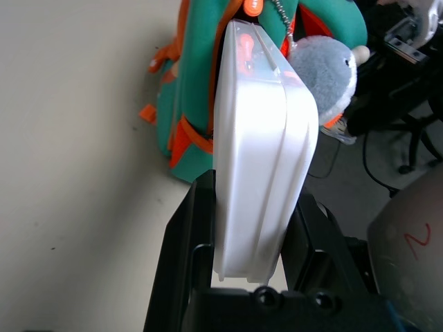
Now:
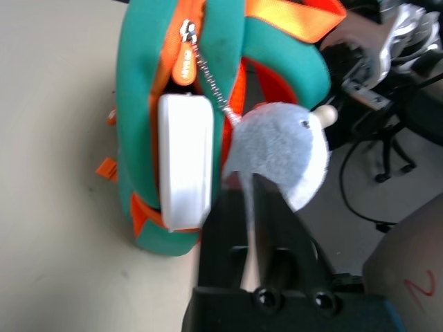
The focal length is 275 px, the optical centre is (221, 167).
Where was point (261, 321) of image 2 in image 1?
on the gripper
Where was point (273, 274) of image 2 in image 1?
on the gripper
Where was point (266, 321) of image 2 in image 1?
on the gripper
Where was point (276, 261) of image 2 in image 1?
on the gripper
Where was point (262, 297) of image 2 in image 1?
on the gripper
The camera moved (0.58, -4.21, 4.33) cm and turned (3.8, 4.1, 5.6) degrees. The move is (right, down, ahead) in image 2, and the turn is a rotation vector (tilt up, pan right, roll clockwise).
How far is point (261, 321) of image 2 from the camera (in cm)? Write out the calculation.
Match in image 1: it moves with the camera, so can't triangulate
Depth by eye: about 5.9 cm
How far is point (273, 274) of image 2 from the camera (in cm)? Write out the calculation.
Match in image 1: it moves with the camera, so can't triangulate
Depth by eye: about 8.8 cm
